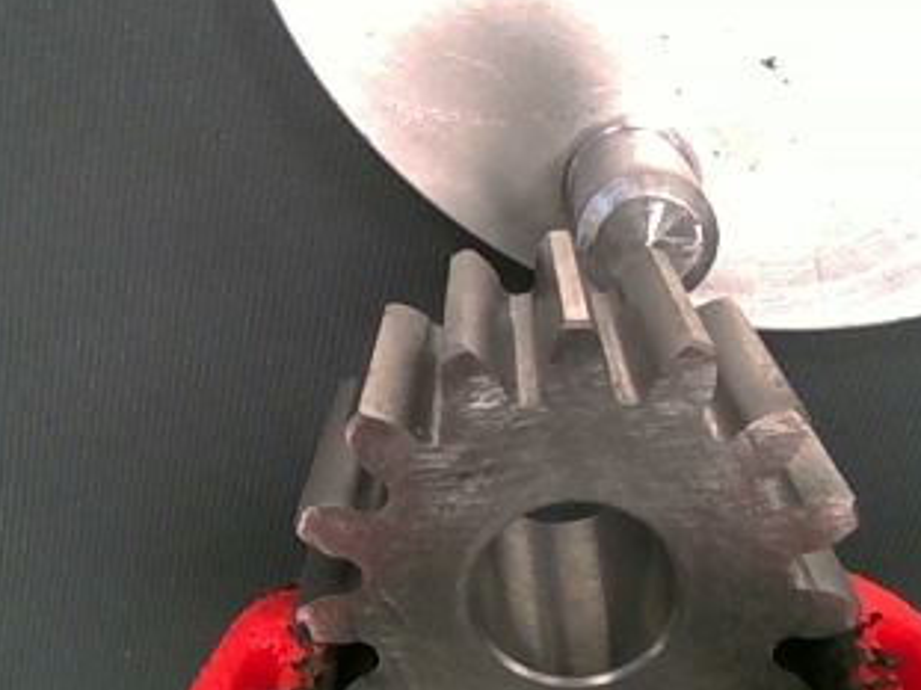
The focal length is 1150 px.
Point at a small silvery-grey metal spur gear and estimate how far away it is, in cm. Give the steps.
Position in the image: (596, 635)
Endpoints: (372, 644), (795, 401)
Size in pixels = sqrt((795 - 372)^2 + (644 - 401)^2) = 488 px
True size: about 3.5 cm
Depth = focal length * true size / size in pixels = 1150 * 3.5 / 488 = 8.2 cm
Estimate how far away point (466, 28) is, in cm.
13.2
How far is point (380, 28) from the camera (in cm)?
13.3
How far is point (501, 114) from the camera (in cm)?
13.6
